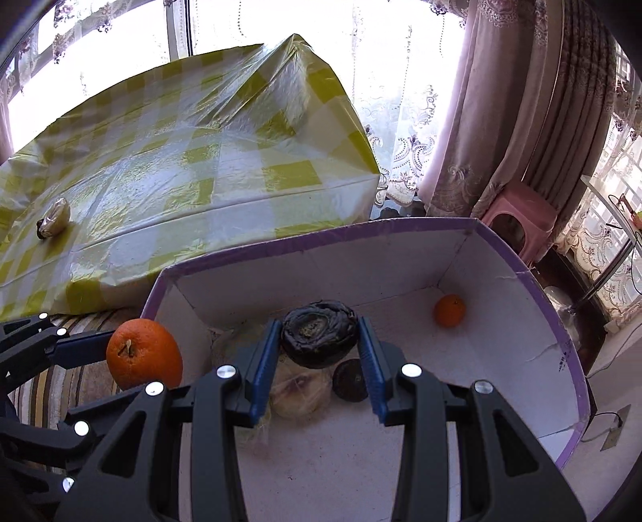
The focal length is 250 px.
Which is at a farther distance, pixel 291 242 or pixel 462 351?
pixel 462 351

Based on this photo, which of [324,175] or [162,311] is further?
[324,175]

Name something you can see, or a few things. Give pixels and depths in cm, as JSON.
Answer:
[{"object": "small orange", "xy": [450, 309], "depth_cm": 24.6}, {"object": "shrivelled dark fruit", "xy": [319, 337], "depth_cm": 11.0}]

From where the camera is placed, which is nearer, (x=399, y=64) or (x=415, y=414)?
(x=415, y=414)

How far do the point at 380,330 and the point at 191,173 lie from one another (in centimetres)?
29.2

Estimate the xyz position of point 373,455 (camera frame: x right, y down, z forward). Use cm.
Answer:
(4.9, 17.5, 17.3)

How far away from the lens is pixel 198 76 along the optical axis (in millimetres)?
434

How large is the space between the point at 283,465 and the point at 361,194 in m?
0.26

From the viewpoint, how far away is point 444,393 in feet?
0.22

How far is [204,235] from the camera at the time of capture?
0.632 ft

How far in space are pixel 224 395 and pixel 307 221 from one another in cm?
15.9

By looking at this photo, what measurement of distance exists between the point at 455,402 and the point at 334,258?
0.16 meters

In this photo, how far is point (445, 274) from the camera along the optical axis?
0.28 metres

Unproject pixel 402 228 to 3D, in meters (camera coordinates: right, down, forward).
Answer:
(0.072, -0.031, 0.208)

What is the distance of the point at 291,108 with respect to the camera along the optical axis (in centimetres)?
28.7

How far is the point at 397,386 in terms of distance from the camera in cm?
7.3

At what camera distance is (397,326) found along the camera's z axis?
26.2 centimetres

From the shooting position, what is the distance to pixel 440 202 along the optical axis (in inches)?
39.64
